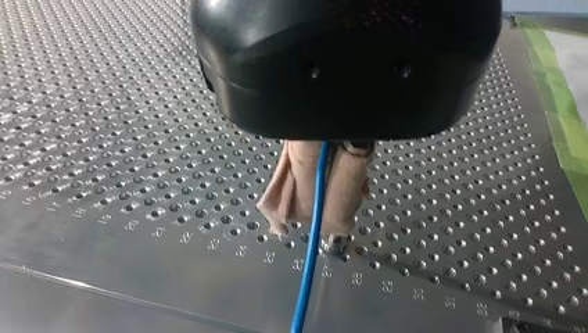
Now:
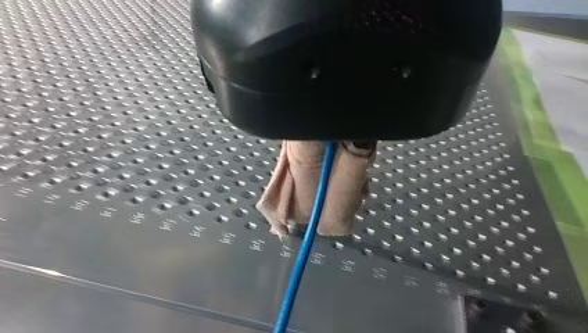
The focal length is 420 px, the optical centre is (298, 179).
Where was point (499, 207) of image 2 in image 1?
[535, 224]
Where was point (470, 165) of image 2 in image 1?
[504, 179]
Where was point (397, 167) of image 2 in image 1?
[431, 182]
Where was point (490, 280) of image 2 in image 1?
[530, 302]
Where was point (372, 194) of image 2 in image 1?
[407, 211]
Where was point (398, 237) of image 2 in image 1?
[436, 257]
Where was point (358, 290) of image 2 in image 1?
[397, 311]
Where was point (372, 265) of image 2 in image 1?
[411, 286]
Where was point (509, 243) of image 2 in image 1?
[547, 262]
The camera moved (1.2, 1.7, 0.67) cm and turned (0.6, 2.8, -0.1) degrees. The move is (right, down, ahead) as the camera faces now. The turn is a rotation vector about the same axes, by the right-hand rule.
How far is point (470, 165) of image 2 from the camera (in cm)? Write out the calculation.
Match in image 1: (504, 179)
Lens distortion: small
With the camera's turn undone = (504, 179) rotated by (-0.6, -2.8, 0.1) degrees = (479, 184)
Disparity in y = 184 - 165 = 19 px
Pixels from centre = 184 - 179 = 5 px
Depth = (focal length · move down - pixels from centre · move ahead) / disparity = (420 · 1.7 - 5 · 0.67) / 19 = (714 - 3.35) / 19 = 710.65 / 19 = 37.4 cm
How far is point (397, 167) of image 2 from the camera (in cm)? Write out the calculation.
Match in image 1: (431, 182)
Lens distortion: small
With the camera's turn undone = (431, 182) rotated by (-0.6, -2.8, 0.1) degrees = (409, 187)
Disparity in y = 187 - 167 = 20 px
Pixels from centre = 187 - 179 = 8 px
Depth = (focal length · move down - pixels from centre · move ahead) / disparity = (420 · 1.7 - 8 · 0.67) / 20 = (714 - 5.36) / 20 = 708.64 / 20 = 35.4 cm
